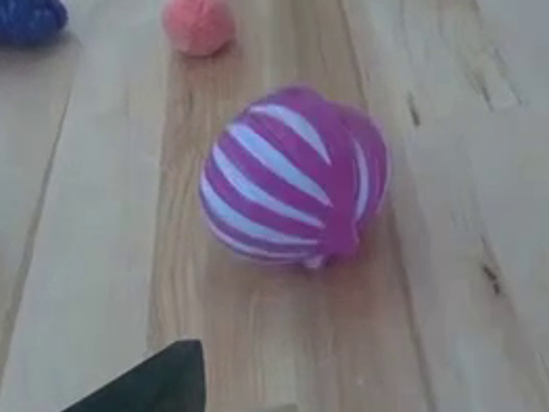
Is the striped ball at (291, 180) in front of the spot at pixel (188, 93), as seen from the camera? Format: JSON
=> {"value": true}
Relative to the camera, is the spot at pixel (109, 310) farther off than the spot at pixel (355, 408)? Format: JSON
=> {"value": true}
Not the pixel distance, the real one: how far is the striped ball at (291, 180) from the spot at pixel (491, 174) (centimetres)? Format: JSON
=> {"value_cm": 7.7}
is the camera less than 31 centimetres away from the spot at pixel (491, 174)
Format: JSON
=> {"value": true}
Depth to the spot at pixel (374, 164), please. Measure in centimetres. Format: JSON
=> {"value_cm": 18.3}
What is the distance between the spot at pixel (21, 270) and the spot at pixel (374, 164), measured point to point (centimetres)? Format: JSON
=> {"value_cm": 12.5}
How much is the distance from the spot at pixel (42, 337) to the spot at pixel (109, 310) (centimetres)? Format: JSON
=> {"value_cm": 2.1}
